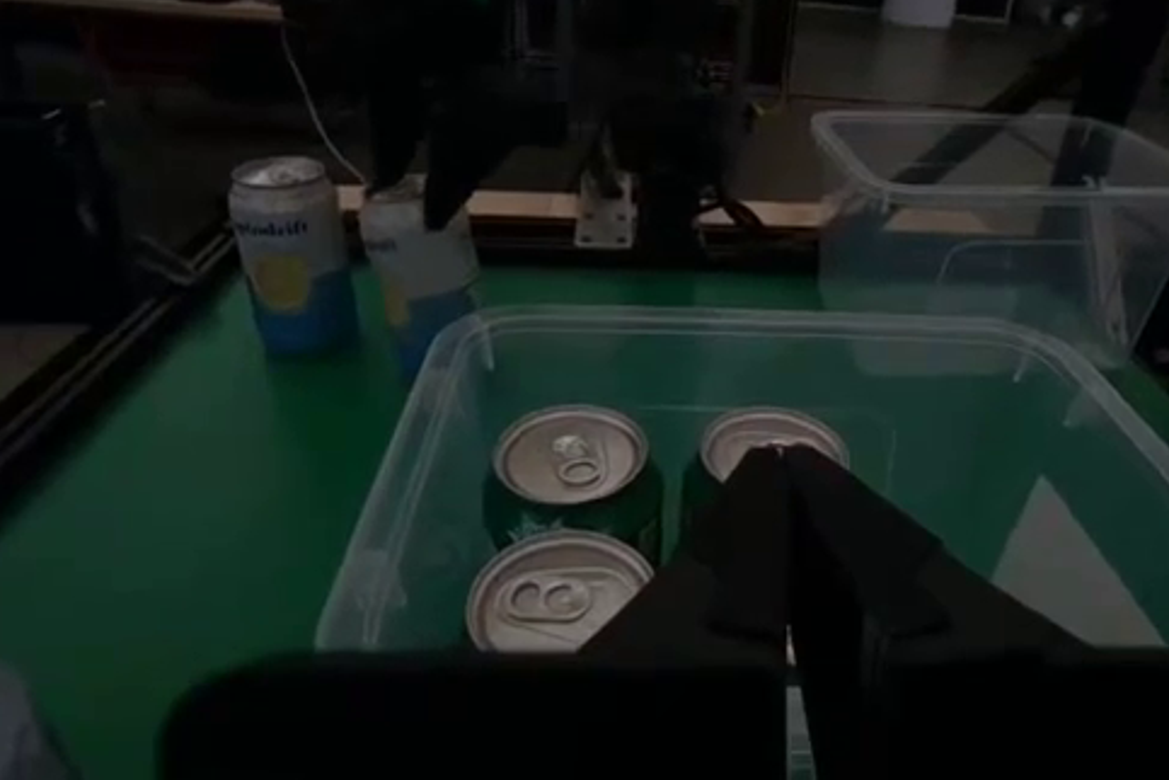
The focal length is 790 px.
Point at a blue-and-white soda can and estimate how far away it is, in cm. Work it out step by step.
Position in the image: (422, 260)
Endpoints: (381, 285), (474, 258)
Apparent size = √((474 - 381)² + (285 - 258)²) = 97 px
Physical size ≈ 6.1 cm
Distance = focal length × physical size / apparent size = 790 × 6.1 / 97 = 49.7 cm
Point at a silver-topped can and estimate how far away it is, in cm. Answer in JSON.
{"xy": [562, 577], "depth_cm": 22.6}
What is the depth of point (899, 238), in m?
0.517
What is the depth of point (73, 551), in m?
0.380
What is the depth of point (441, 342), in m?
0.289
